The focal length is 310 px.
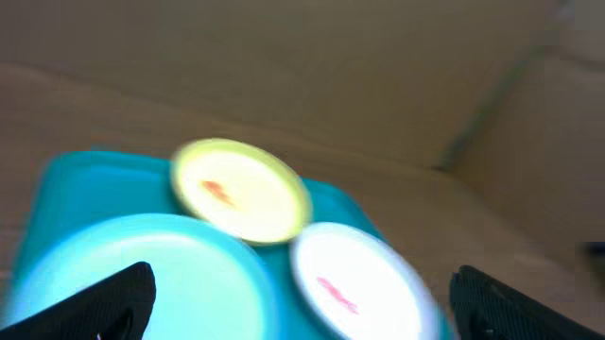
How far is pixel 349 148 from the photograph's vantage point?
0.81 meters

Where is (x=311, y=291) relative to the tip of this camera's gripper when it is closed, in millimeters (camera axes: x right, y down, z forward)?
(9, 93, 228)

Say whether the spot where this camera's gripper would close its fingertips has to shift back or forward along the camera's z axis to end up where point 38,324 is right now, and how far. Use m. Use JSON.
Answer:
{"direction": "back", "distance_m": 0.038}

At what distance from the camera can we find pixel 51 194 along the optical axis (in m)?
0.29

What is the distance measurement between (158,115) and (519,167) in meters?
0.97

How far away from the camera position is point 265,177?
1.505 feet

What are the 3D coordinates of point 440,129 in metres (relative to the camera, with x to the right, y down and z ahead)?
(0.423, -0.128, 0.952)

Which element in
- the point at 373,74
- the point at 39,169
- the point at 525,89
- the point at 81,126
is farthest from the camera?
the point at 525,89

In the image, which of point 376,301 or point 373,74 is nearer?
point 376,301

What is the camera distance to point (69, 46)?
0.47m

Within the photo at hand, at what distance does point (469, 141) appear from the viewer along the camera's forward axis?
3.384 ft

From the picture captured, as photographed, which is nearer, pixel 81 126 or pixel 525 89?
pixel 81 126

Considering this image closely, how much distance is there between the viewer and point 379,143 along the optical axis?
0.87 meters

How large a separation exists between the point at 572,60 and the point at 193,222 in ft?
3.46

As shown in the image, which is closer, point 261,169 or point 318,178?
point 261,169

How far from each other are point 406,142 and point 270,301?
0.75 meters

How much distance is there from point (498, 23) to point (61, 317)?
1.01m

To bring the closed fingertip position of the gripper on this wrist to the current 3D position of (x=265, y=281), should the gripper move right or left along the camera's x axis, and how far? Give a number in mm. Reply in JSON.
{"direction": "left", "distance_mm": 37}

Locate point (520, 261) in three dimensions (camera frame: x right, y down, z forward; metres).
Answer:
(0.489, 0.204, 0.685)

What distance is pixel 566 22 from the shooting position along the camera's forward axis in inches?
33.39

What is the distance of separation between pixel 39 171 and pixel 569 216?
3.587 feet

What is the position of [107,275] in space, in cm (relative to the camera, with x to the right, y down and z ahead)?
(-16.2, 8.6, 25.0)

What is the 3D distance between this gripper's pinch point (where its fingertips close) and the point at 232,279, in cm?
22.7

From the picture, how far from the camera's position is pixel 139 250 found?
10.88 inches

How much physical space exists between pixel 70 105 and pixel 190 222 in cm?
28.2

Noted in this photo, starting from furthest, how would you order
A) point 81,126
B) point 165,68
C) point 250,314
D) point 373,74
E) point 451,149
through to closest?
point 451,149 > point 373,74 > point 165,68 > point 81,126 > point 250,314

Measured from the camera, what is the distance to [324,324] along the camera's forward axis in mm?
303
